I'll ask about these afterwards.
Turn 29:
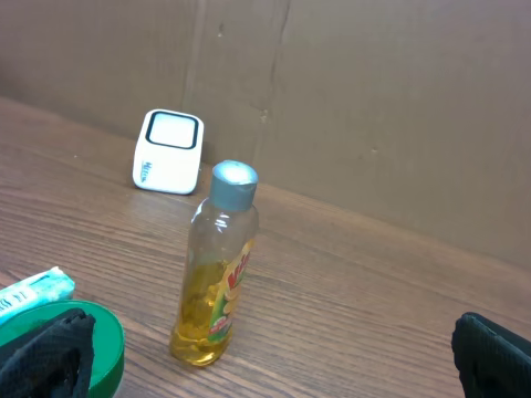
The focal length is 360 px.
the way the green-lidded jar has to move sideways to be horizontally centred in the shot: right.
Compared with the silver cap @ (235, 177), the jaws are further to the right in the image.
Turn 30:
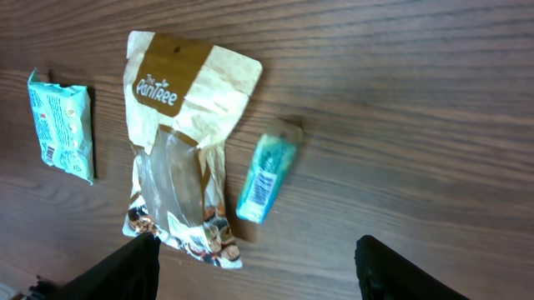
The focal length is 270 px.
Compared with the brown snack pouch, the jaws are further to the right in the image.
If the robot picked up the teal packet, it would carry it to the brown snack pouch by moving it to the left in the frame.
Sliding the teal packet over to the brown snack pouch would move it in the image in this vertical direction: up.
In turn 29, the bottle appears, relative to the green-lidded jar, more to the right.
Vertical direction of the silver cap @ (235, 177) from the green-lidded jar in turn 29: up
